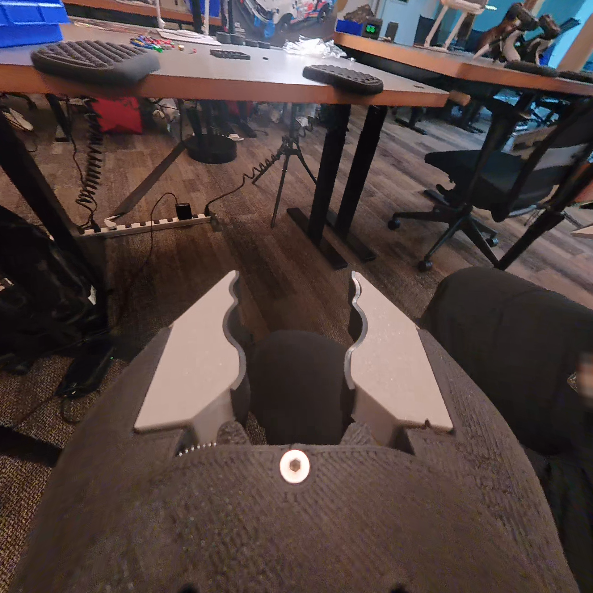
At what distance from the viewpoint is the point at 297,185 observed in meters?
1.810

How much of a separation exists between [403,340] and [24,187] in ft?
3.415

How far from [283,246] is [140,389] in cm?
128.6

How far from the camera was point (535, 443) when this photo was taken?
28.9 centimetres

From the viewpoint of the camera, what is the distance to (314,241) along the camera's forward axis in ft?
4.469

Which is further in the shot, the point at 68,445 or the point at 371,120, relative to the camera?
the point at 371,120

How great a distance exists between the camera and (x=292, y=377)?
0.951 feet

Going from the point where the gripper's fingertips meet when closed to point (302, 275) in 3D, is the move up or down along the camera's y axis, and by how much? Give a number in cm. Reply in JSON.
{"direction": "up", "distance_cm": 8.9}

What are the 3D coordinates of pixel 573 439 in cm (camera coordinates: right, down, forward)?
(28.7, 14.8, 25.7)

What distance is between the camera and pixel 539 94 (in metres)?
0.893

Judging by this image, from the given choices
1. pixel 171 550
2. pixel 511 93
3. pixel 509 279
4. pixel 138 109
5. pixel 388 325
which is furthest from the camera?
pixel 138 109

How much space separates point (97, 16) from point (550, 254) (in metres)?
3.191

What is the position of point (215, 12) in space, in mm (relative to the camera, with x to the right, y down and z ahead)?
(-540, -1901, 1663)

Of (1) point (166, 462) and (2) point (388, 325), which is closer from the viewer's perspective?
(1) point (166, 462)

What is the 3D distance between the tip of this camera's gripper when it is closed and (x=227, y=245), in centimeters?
120.3

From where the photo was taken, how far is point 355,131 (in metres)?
2.895

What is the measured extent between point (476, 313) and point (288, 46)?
3.455 ft

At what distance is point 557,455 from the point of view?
10.06 inches

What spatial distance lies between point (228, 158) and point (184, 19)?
784mm

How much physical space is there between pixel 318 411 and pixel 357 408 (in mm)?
212

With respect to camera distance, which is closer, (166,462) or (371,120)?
(166,462)

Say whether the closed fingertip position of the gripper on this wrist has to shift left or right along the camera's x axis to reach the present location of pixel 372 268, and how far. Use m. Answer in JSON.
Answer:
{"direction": "right", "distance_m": 0.397}

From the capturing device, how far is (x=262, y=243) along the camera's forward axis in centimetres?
132.3

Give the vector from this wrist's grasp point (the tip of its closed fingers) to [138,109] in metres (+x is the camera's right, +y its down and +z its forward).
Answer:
(-1.219, -1.429, 1.770)

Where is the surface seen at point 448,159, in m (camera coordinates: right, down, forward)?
(0.709, -0.641, 1.161)

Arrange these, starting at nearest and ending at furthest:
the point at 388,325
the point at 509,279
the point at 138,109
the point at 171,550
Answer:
the point at 171,550 < the point at 388,325 < the point at 509,279 < the point at 138,109

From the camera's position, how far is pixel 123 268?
108.2cm
